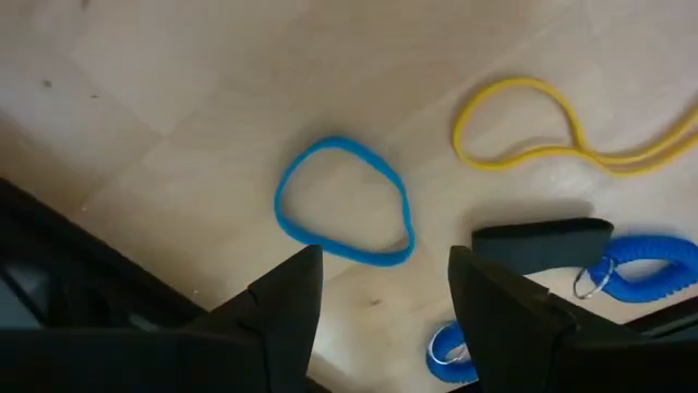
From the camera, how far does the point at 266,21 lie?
0.10 meters

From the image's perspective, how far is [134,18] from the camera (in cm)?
9.9

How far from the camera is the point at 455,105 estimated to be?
0.12 metres

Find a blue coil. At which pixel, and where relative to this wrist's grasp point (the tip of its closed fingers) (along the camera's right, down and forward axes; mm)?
(645, 268), offset (136, 15, 65)

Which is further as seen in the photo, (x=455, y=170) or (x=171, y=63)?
(x=455, y=170)

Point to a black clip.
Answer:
[542, 240]

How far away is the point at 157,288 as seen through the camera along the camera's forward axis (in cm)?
15.4

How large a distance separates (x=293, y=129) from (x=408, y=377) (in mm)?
180

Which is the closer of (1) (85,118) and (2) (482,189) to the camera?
(1) (85,118)

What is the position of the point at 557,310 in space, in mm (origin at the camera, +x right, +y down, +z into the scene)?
(39, 21, 66)

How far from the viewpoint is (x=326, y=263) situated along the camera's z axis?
6.32 inches

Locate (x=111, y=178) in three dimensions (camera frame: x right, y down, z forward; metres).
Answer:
(-0.087, -0.008, 0.127)

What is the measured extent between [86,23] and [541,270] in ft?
0.61

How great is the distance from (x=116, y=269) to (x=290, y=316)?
11.3cm

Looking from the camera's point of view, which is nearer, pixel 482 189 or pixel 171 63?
pixel 171 63

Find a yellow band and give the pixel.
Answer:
[524, 124]

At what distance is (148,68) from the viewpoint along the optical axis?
0.11 m

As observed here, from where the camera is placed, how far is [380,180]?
0.449ft

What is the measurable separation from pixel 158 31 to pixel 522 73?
114 mm

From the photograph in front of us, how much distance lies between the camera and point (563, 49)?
0.372ft

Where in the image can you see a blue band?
[344, 202]
